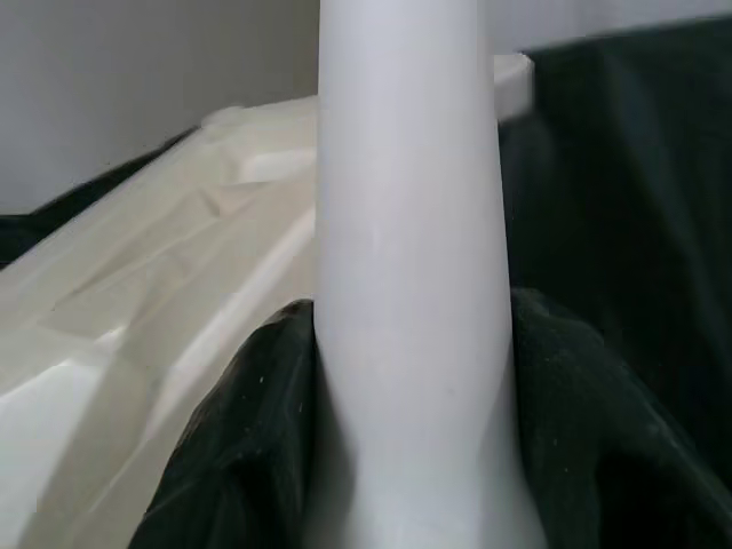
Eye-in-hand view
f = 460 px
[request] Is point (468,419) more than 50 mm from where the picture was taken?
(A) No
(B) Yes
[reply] B
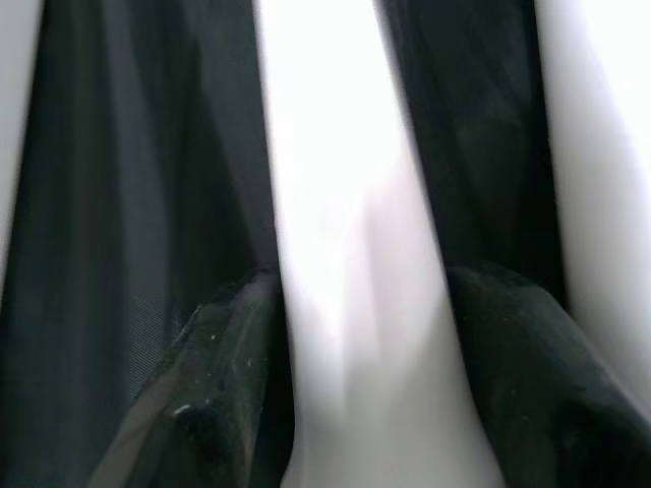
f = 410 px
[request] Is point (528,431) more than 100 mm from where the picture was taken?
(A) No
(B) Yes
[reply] A
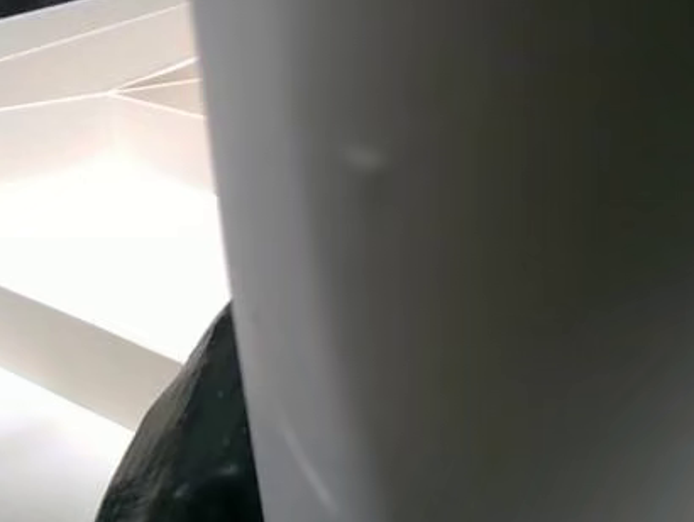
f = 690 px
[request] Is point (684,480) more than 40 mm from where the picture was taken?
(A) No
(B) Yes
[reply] B
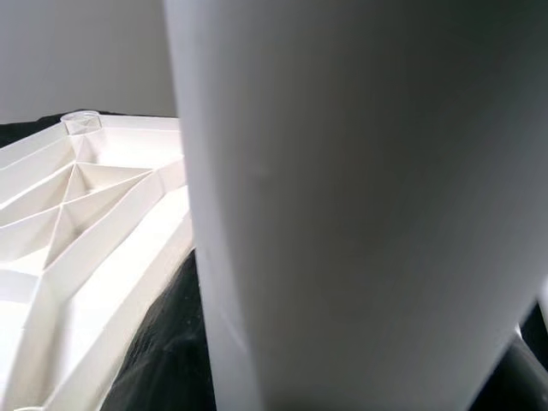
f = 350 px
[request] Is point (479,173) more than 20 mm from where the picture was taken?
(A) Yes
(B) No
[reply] A
